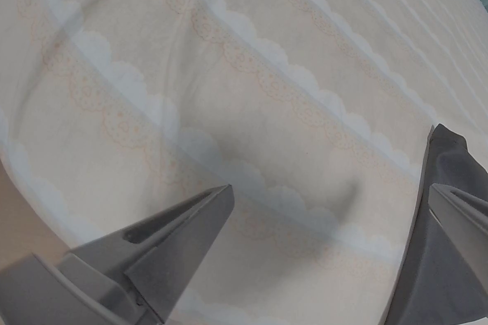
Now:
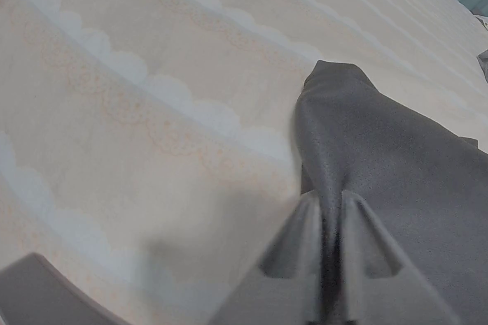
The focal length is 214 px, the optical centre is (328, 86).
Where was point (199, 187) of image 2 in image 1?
[398, 198]
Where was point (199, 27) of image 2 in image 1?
[385, 92]
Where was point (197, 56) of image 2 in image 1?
[389, 117]
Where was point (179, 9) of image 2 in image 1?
[372, 74]
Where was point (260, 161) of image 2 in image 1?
[416, 183]
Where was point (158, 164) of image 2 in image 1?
[383, 188]
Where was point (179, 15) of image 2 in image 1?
[373, 80]
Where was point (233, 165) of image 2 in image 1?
[408, 185]
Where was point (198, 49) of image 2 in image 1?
[388, 111]
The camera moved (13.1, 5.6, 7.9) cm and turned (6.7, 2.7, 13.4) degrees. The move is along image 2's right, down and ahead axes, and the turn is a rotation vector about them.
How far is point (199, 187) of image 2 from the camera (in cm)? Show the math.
In image 1: (398, 198)
Lens distortion: too large to triangulate
Estimated depth ≈ 7.9 cm
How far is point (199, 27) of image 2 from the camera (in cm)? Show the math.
In image 1: (385, 92)
Lens distortion: too large to triangulate
Estimated depth ≈ 12.4 cm
